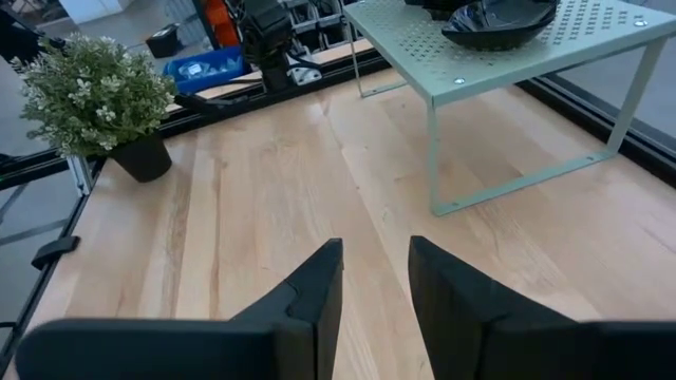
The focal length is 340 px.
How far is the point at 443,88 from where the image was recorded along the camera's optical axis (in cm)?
29.4

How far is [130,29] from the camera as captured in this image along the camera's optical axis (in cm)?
356.5

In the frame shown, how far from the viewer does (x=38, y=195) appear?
2.023 feet

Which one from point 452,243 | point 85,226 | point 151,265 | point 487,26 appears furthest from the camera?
point 85,226

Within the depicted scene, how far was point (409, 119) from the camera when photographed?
1.757 ft

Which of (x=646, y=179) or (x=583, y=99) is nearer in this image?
(x=646, y=179)

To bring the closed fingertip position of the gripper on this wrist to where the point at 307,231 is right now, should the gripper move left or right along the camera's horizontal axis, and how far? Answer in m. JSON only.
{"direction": "left", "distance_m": 0.049}

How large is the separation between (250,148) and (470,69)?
0.380 meters

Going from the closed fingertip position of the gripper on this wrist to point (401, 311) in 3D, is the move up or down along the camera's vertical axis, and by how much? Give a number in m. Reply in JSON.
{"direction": "down", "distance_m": 0.092}

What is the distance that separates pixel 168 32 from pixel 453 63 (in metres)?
3.498

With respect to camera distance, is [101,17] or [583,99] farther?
[101,17]

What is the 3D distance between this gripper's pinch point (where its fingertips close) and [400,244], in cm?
27.0

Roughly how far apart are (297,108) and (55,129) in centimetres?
36.2

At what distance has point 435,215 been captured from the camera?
389 millimetres

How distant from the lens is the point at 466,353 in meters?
0.066

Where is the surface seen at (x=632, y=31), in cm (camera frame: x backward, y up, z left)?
(-29.6, 14.1, -25.5)

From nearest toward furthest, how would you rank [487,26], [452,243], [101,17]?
[487,26] < [452,243] < [101,17]

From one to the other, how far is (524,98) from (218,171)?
1.594 ft

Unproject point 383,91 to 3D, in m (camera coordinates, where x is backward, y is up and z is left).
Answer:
(-0.618, 0.183, -0.080)

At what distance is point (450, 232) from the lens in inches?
14.47

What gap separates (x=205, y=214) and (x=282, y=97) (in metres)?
0.299

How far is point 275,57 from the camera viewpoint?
2.061ft

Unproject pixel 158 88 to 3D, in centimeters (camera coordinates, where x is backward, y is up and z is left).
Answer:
(-48.6, 14.9, 25.9)

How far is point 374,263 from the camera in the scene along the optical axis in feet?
1.181

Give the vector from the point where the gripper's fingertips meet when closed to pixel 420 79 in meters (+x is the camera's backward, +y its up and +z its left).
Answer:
(-0.204, 0.122, -0.064)

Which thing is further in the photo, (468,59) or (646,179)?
(646,179)

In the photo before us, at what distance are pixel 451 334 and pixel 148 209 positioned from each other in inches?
21.15
